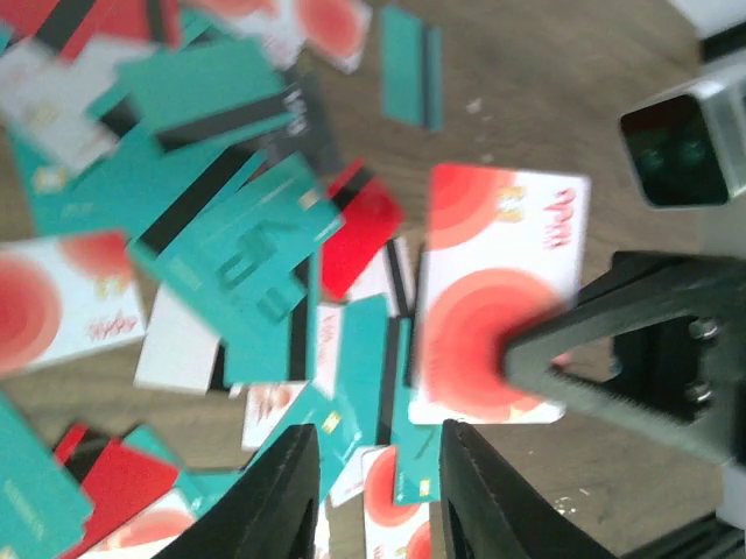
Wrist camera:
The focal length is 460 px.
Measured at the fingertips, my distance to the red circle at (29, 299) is 18.9 centimeters.
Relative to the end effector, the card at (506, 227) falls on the right.
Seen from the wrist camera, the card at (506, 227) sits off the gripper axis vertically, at 2.5 centimeters up.
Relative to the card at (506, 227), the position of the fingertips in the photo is lower.
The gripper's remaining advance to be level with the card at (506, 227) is 7.2 centimeters.
